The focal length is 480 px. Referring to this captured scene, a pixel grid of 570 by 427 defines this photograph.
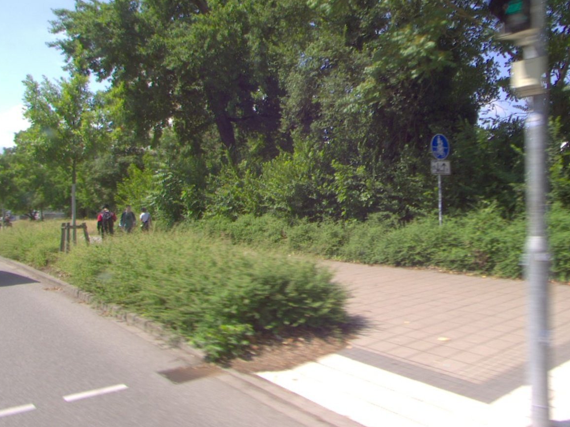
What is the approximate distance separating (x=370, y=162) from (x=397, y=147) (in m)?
1.73

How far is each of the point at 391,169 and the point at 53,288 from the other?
934 centimetres

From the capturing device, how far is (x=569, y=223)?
334 inches

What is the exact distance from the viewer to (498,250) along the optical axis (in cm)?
936

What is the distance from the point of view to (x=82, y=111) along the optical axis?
14.1 m

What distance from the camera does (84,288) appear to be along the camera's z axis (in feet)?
31.6

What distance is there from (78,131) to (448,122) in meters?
10.4

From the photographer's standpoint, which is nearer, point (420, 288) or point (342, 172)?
point (420, 288)

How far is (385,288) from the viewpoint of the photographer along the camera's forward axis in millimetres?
8594

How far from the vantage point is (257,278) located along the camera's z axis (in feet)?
19.1

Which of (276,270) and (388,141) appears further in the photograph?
(388,141)

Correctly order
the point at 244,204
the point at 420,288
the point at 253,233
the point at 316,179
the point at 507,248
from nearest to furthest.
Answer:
the point at 420,288
the point at 507,248
the point at 316,179
the point at 253,233
the point at 244,204

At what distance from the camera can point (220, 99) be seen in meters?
24.7

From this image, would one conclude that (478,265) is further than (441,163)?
No

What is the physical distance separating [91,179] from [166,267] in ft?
145

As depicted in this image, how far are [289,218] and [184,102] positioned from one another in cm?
1273

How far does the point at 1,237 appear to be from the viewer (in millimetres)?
19028

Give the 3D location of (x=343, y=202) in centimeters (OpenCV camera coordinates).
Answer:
(192, -34, 1548)

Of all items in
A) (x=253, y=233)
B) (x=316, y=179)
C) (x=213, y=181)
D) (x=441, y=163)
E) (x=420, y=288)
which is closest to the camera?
(x=420, y=288)

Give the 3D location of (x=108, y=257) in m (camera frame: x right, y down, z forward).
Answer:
(-2.75, 0.66, 8.10)

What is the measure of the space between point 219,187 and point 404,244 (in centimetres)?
1041

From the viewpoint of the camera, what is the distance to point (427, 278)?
9461 millimetres

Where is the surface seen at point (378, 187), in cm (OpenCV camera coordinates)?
(284, -77, 1427)
